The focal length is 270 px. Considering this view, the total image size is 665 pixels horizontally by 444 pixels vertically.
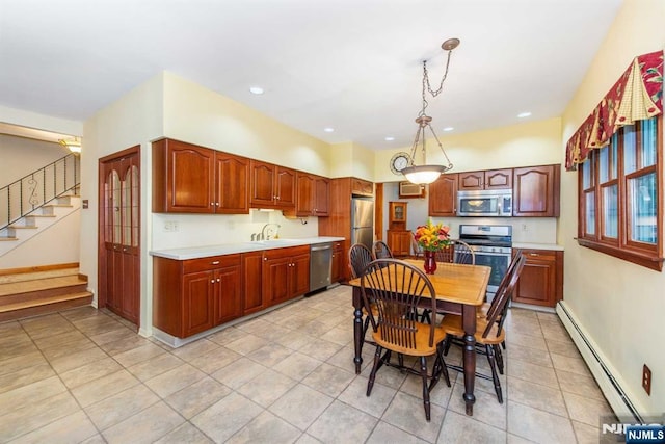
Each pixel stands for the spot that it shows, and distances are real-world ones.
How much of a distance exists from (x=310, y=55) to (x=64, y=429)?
3254 mm

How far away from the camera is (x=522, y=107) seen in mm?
3652

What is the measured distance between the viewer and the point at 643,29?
167 cm

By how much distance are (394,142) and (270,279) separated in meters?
3.49

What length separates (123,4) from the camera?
75.3 inches

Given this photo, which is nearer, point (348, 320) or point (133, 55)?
point (133, 55)

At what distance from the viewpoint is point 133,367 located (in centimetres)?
236

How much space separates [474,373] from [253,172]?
127 inches

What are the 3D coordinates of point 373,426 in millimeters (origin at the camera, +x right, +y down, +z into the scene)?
(255, 1272, 1697)

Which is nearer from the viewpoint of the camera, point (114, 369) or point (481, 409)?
point (481, 409)

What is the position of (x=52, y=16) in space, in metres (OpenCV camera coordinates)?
(-2.06, -1.51, 2.01)

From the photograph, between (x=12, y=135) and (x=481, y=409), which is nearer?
(x=481, y=409)

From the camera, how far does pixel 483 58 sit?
2.54m

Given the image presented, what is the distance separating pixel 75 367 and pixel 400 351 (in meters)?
2.74

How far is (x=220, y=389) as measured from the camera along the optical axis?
207cm

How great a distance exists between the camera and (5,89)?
3.08m

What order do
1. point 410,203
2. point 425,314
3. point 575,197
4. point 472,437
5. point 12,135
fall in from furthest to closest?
point 410,203
point 12,135
point 575,197
point 425,314
point 472,437

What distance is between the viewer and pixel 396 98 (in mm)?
3373

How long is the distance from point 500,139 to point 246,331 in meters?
4.72

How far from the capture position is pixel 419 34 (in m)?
2.22

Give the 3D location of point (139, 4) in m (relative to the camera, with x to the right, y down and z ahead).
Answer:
(-1.35, -1.52, 1.92)

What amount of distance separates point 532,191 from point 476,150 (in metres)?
1.09

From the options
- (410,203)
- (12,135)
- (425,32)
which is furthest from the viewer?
(410,203)
